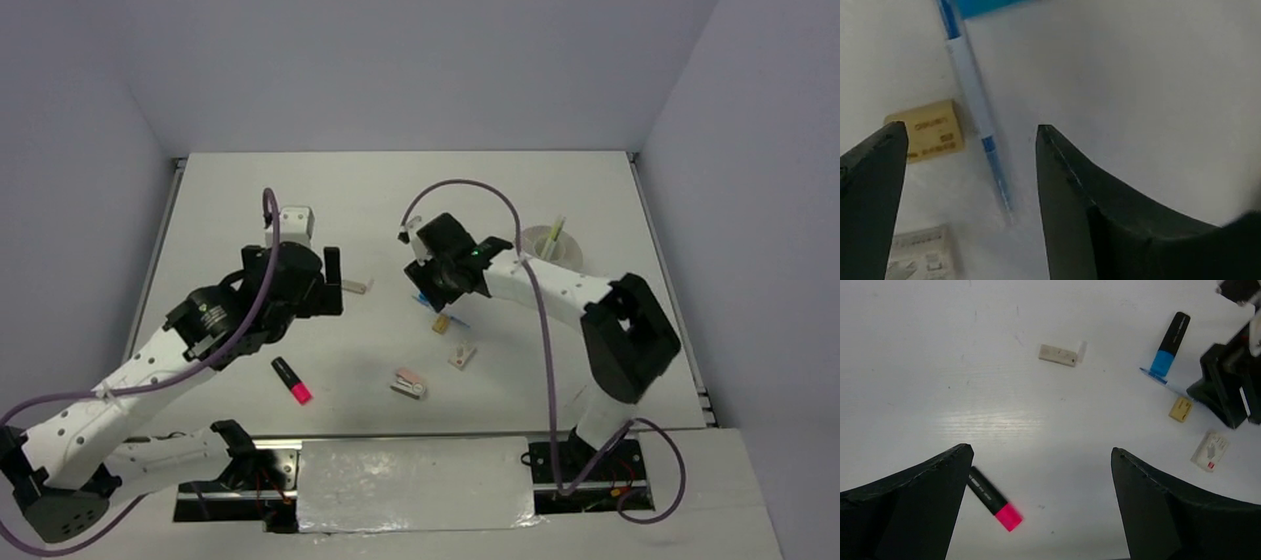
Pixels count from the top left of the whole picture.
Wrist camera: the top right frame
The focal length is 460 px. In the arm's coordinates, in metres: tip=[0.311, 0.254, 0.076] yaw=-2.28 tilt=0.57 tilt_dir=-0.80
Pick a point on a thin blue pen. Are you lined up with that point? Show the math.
Thin blue pen: pixel (964, 65)
Where the gripper would land: (967, 76)
Error right in the picture ≈ -0.002 m
Error up in the picture ≈ 0.005 m
Picture right, in the arm's axes = (cos(yaw), sin(yaw)) = (cos(-2.28), sin(-2.28)) = (-0.651, -0.759)
Picture up, in the arm's axes = (-sin(yaw), cos(yaw)) = (0.759, -0.651)
Move = error right × picture right + error up × picture up = -0.002 × (-0.651, -0.759) + 0.005 × (0.759, -0.651) = (0.005, -0.002) m
Goal = tip + move = (0.311, 0.254) + (0.005, -0.002) = (0.316, 0.252) m
Distance to move = √(0.005² + (-0.002)²) = 0.005 m
Lined up (within 0.02 m)? 0.005 < 0.02, so yes
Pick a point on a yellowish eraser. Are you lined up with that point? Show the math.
Yellowish eraser: pixel (926, 132)
Where the gripper would land: (967, 76)
Error right in the picture ≈ -0.019 m
Error up in the picture ≈ -0.023 m
Picture right, in the arm's axes = (cos(yaw), sin(yaw)) = (cos(-2.28), sin(-2.28)) = (-0.651, -0.759)
Picture up, in the arm's axes = (-sin(yaw), cos(yaw)) = (0.759, -0.651)
Move = error right × picture right + error up × picture up = -0.019 × (-0.651, -0.759) + (-0.023) × (0.759, -0.651) = (-0.005, 0.029) m
Goal = tip + move = (0.311, 0.254) + (-0.005, 0.029) = (0.306, 0.283) m
Distance to move = √((-0.005)² + 0.029²) = 0.029 m
Lined up (within 0.02 m)? 0.029 ≥ 0.02, so no
